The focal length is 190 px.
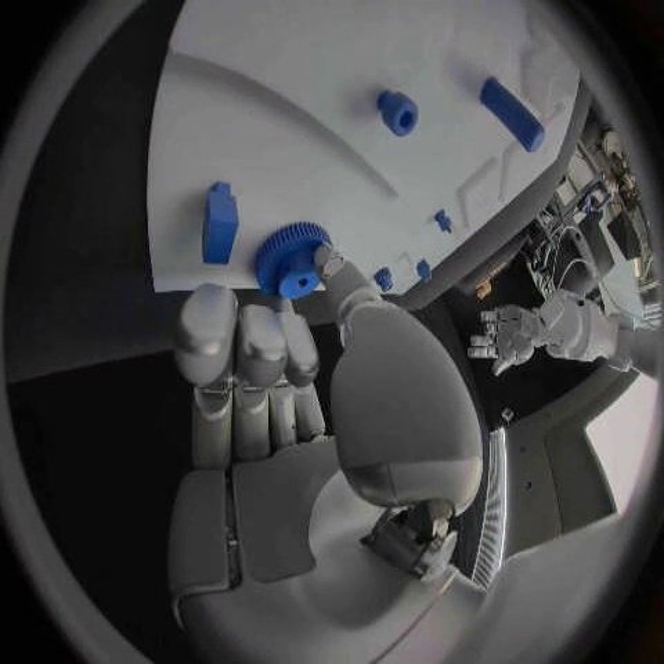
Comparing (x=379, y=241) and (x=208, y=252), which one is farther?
(x=379, y=241)

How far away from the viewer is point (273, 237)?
0.112 meters

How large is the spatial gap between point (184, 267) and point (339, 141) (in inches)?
4.26

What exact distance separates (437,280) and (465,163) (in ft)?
1.143

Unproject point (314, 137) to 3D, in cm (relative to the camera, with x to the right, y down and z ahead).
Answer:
(-0.6, -7.4, 7.1)

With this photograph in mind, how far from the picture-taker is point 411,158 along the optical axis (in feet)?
0.300

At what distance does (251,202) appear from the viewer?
0.284 ft

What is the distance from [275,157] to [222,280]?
8.0cm

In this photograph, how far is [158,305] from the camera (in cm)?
10.7

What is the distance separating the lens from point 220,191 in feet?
0.217

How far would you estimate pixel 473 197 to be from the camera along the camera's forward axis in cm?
14.2

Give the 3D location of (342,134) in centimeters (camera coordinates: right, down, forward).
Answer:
(0.7, -6.8, 6.3)

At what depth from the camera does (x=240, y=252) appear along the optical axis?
111 millimetres

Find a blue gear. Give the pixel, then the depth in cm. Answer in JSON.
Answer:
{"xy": [291, 259], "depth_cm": 12.0}

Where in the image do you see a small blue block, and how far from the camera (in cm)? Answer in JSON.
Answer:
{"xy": [220, 222], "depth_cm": 6.0}

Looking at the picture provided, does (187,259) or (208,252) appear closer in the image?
(208,252)

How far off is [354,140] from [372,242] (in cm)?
10.5

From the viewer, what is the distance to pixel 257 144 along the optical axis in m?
0.063

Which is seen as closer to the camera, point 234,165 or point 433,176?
point 234,165
